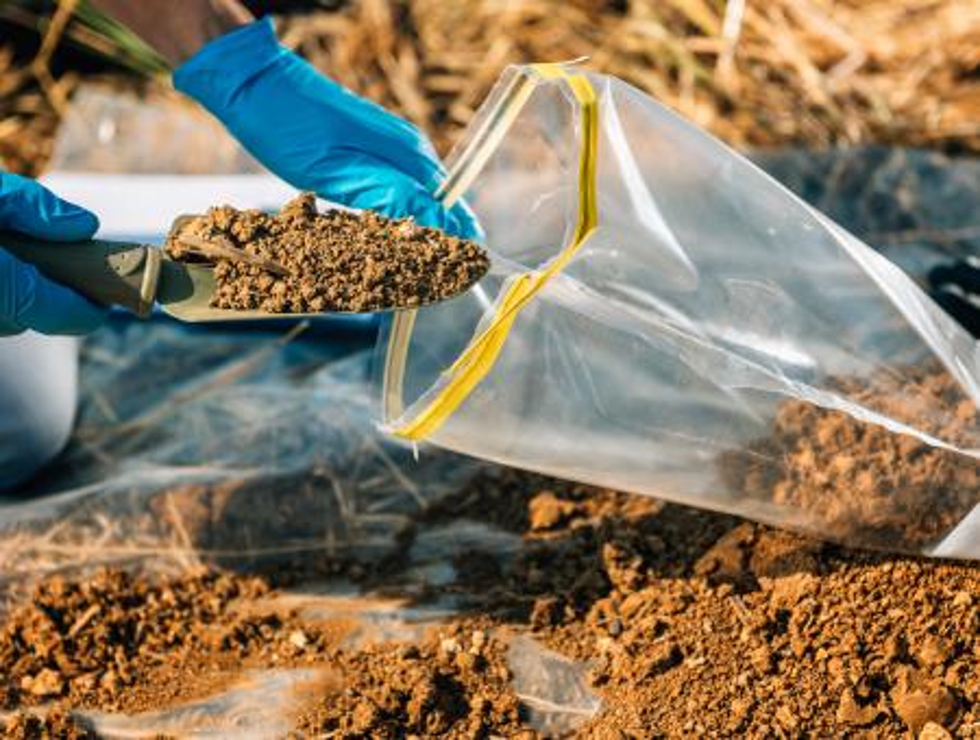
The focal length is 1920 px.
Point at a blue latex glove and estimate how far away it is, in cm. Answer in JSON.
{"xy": [319, 129], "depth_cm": 105.7}
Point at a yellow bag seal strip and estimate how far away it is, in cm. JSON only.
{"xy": [523, 281], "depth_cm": 95.4}
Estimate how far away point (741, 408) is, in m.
0.96
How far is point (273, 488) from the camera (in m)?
1.12
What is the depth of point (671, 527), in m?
1.02
